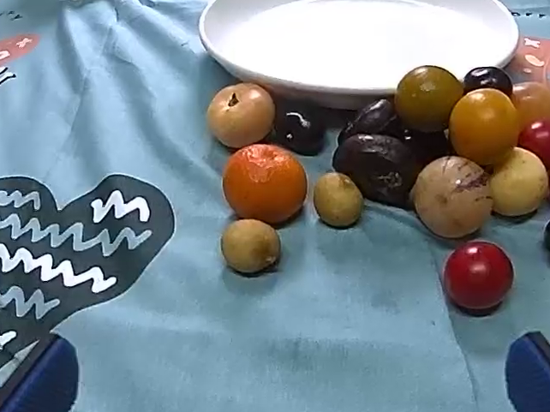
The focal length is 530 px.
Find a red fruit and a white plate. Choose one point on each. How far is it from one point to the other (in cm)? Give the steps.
Red fruit: at (478, 274), depth: about 22.1 cm
White plate: at (335, 34), depth: about 43.0 cm
Difference across the image: about 17.2 cm
Depth difference = 43.0 - 22.1 = 20.9 cm
Distance = sqrt(difference across the image^2 + depth difference^2) = sqrt(17.2^2 + 20.9^2) = 27.1 cm
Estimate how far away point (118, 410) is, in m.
0.20
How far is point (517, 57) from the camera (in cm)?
40.2
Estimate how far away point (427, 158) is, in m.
0.29
